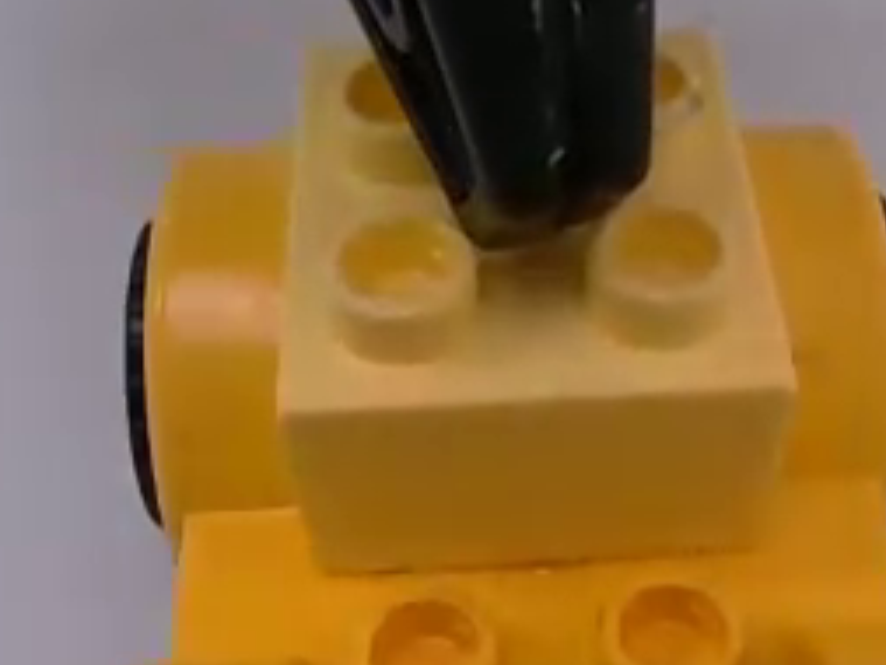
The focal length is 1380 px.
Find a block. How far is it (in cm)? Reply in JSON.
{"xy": [576, 400], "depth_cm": 8.2}
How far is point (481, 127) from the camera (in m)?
0.078
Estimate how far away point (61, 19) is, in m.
0.168
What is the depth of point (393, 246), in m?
0.087
